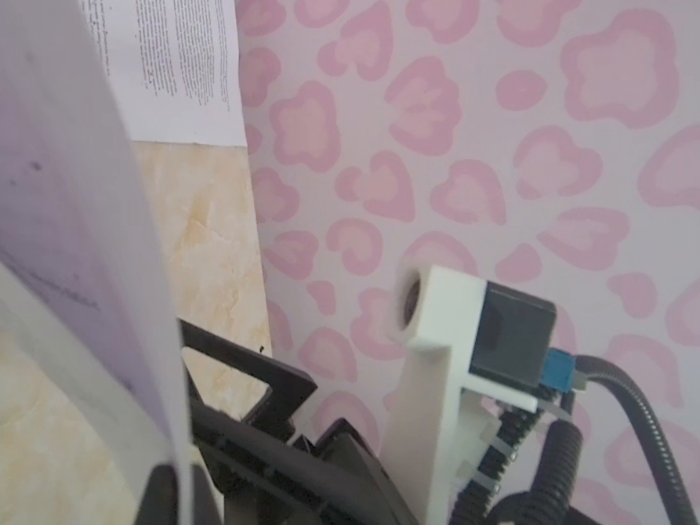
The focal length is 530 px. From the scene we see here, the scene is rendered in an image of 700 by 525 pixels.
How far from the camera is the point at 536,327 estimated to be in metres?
0.22

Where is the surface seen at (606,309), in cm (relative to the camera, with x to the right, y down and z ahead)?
(20.6, 3.3, 56.5)

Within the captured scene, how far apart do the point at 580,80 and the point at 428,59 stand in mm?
121

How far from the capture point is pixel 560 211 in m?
0.55

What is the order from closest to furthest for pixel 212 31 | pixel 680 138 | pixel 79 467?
pixel 79 467 → pixel 212 31 → pixel 680 138

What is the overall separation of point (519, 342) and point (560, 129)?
368mm

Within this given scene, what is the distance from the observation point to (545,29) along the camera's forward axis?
516 millimetres

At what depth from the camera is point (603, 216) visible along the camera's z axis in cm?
54.7

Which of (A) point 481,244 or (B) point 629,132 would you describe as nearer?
(B) point 629,132

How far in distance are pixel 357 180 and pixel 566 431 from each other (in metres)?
0.39

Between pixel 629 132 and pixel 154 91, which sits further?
pixel 629 132

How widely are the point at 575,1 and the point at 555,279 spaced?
0.743ft

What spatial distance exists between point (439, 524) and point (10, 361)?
195 mm

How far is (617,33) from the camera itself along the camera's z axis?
1.668 ft

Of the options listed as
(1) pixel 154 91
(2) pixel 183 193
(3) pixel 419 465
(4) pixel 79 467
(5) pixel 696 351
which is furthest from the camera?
(5) pixel 696 351

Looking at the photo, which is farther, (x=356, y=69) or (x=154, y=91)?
(x=356, y=69)

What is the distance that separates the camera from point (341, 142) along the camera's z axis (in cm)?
57.1

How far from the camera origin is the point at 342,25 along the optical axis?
0.54 m

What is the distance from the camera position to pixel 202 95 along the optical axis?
1.407 feet

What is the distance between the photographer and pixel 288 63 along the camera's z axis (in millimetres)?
561

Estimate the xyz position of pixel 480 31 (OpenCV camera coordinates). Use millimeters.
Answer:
(110, -199, 524)

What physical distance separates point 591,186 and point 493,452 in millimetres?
369

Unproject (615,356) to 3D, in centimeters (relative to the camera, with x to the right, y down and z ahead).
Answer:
(21.4, 7.1, 57.4)
